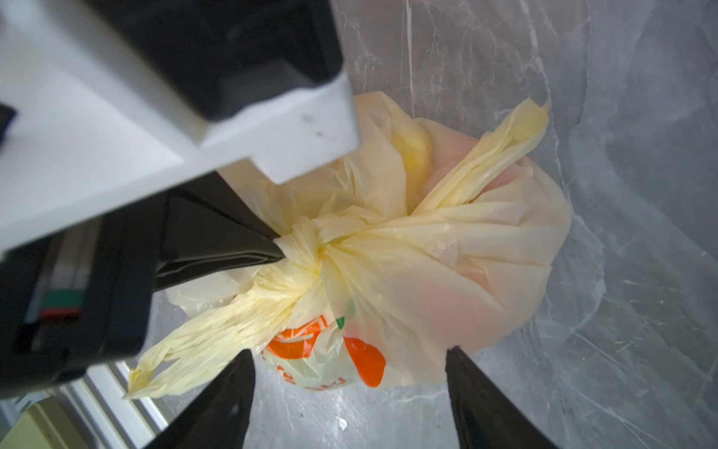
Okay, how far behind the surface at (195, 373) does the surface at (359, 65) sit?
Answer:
About 4.5 inches
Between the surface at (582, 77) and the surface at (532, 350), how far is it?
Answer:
About 10.0 inches
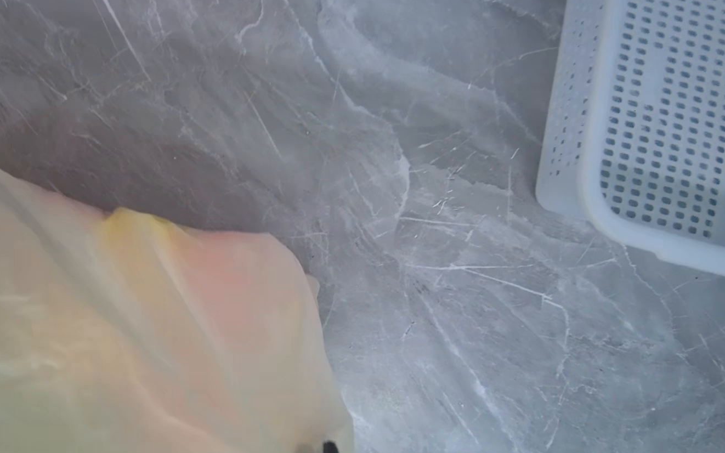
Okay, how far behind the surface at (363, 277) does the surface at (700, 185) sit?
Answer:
About 2.6 inches
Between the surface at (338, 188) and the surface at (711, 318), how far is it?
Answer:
About 14.8 inches
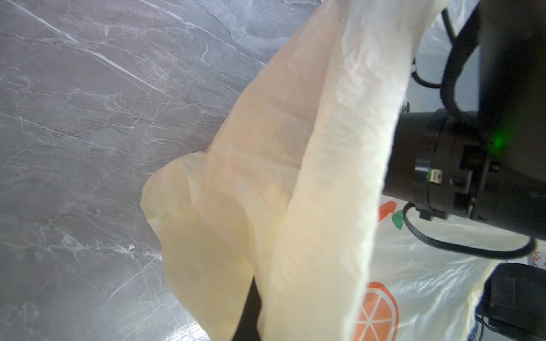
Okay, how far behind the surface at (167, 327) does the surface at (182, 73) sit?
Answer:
About 2.8 inches
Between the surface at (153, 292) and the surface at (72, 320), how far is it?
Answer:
About 3.3 inches
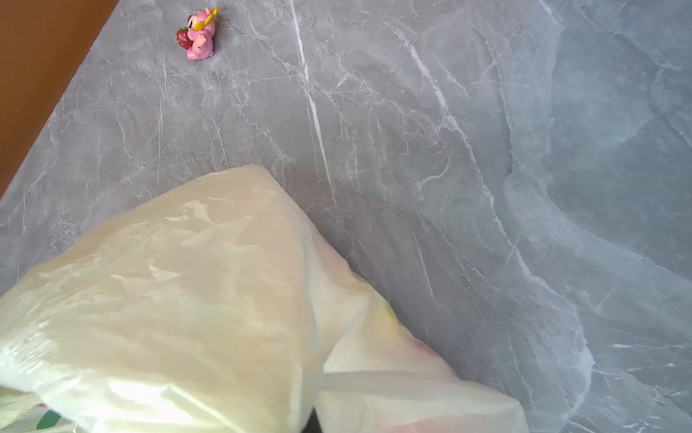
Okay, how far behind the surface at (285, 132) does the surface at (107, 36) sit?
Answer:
About 4.2 inches
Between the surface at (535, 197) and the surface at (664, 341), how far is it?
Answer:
About 4.9 inches
